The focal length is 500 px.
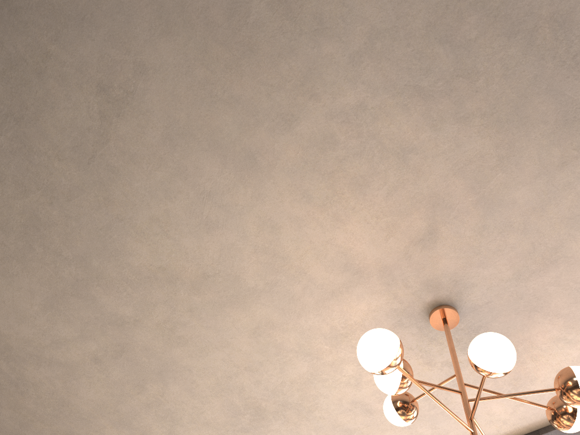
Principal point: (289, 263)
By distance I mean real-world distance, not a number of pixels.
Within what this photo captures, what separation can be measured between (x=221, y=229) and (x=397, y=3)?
144 centimetres

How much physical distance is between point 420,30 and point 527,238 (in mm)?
1221

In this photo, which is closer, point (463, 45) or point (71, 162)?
point (463, 45)

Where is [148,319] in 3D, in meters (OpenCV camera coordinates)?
(-0.92, 0.36, 3.25)

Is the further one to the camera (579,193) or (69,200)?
(69,200)

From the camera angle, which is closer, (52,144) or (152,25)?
(152,25)

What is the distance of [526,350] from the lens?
3.06 m

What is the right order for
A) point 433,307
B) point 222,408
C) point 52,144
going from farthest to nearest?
1. point 222,408
2. point 433,307
3. point 52,144

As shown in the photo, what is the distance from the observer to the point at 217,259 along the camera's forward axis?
295 centimetres

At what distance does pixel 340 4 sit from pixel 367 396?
7.83 ft

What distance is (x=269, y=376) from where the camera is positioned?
11.1ft

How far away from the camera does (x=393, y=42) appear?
2.25m

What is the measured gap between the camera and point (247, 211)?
9.09ft

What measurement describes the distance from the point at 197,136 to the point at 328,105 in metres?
0.69

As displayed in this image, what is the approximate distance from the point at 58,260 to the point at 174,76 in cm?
140

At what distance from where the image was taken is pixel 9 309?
3.33 metres

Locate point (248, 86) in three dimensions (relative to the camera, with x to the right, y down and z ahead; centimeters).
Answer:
(-20, -85, 242)

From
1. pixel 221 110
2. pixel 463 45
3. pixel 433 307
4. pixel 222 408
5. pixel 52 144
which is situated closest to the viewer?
pixel 463 45

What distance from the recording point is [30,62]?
2470mm

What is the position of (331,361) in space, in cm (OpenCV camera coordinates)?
(27, 64, 327)

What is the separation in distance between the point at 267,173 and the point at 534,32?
4.53ft

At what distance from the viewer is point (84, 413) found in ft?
12.5

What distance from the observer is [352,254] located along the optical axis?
284 cm
